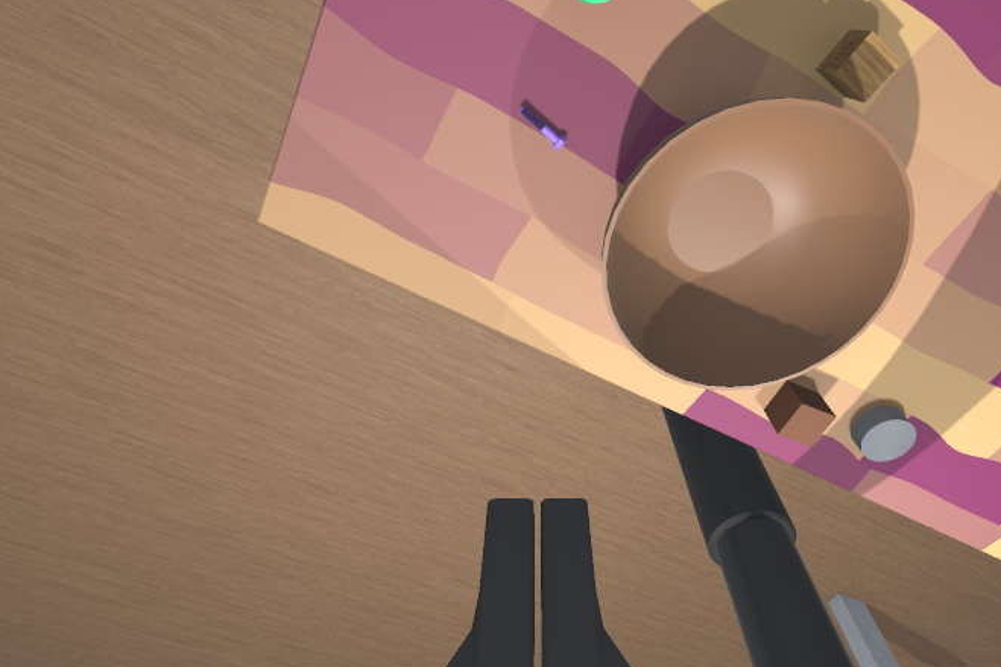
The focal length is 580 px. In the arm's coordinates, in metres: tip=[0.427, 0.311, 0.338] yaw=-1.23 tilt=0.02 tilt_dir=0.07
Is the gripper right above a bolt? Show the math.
Bolt: at (544, 128)
Where the gripper would land: (533, 132)
Gap right in the picture: about 0.008 m
Gap up in the picture: about 0.004 m
Picture right, in the arm's axes = (cos(yaw), sin(yaw)) = (cos(-1.23), sin(-1.23)) = (0.334, -0.942)
Picture up, in the arm's axes = (-sin(yaw), cos(yaw)) = (0.942, 0.334)
Move = gap right * picture right + gap up * picture up = 0.008 * (0.334, -0.942) + 0.004 * (0.942, 0.334) = (0.006, -0.006) m
New position = tip + move = (0.427, 0.311) + (0.006, -0.006) = (0.433, 0.305) m
Length of the move = sqrt(0.006^2 + (-0.006)^2) = 0.008 m
Lined up (within 0.02 m)? 0.008 < 0.02, so yes
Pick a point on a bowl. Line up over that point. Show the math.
Bowl: at (757, 243)
Where the gripper would land: (533, 132)
Gap right in the picture: about 0.171 m
Gap up in the picture: about -0.082 m
Picture right, in the arm's axes = (cos(yaw), sin(yaw)) = (cos(-1.23), sin(-1.23)) = (0.334, -0.942)
Picture up, in the arm's axes = (-sin(yaw), cos(yaw)) = (0.942, 0.334)
Move = gap right * picture right + gap up * picture up = 0.171 * (0.334, -0.942) + (-0.082) * (0.942, 0.334) = (-0.020, -0.188) m
New position = tip + move = (0.427, 0.311) + (-0.020, -0.188) = (0.407, 0.123) m
Length of the move = sqrt((-0.020)^2 + (-0.188)^2) = 0.189 m
Already lined up (within 0.02 m)? 0.189 >= 0.02, so no
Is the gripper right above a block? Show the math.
Block: at (858, 64)
Where the gripper would land: (533, 132)
Gap right in the picture: about 0.203 m
Gap up in the picture: about 0.045 m
Picture right, in the arm's axes = (cos(yaw), sin(yaw)) = (cos(-1.23), sin(-1.23)) = (0.334, -0.942)
Picture up, in the arm's axes = (-sin(yaw), cos(yaw)) = (0.942, 0.334)
Move = gap right * picture right + gap up * picture up = 0.203 * (0.334, -0.942) + 0.045 * (0.942, 0.334) = (0.110, -0.176) m
New position = tip + move = (0.427, 0.311) + (0.110, -0.176) = (0.537, 0.135) m
Length of the move = sqrt(0.110^2 + (-0.176)^2) = 0.208 m
Lined up (within 0.02 m)? 0.208 >= 0.02, so no
